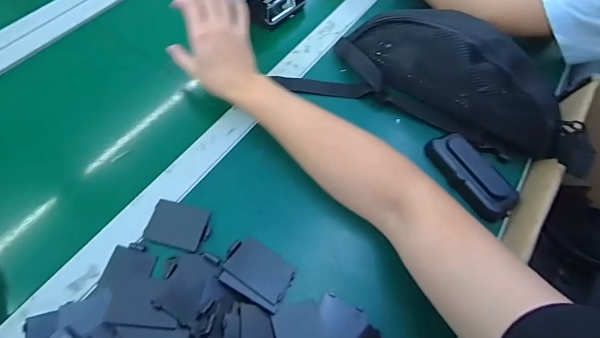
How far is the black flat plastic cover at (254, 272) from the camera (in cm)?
36.1
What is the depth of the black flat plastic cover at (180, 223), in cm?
38.7
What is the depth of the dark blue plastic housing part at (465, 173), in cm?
42.0
